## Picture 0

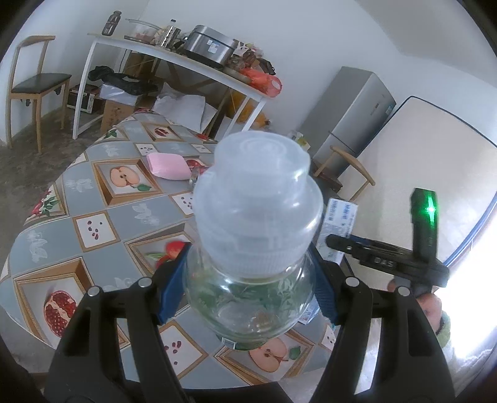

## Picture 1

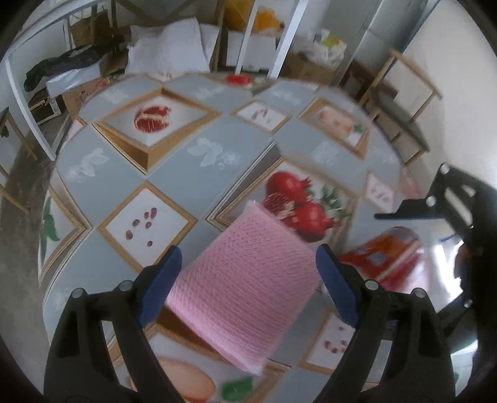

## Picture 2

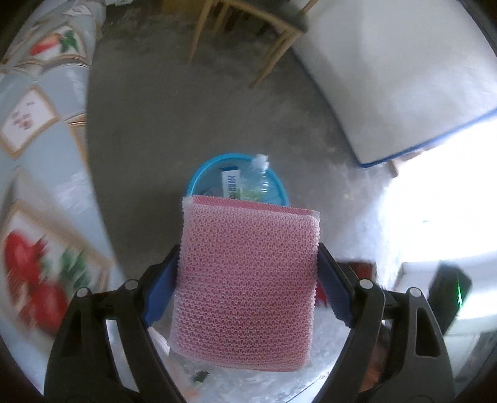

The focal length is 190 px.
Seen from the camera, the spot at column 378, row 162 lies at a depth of 95.7 centimetres.
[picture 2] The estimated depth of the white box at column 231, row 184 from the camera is 46.7 centimetres.
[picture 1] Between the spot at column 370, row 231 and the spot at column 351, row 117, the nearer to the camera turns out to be the spot at column 370, row 231.
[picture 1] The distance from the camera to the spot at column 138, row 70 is 63.8 centimetres.
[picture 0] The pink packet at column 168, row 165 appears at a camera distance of 40.2 centimetres.
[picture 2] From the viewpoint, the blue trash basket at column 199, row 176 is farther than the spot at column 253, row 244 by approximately 30.4 centimetres.
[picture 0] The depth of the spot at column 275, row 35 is 157.8 centimetres.
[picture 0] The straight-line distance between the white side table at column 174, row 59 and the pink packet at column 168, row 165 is 73.4 centimetres.
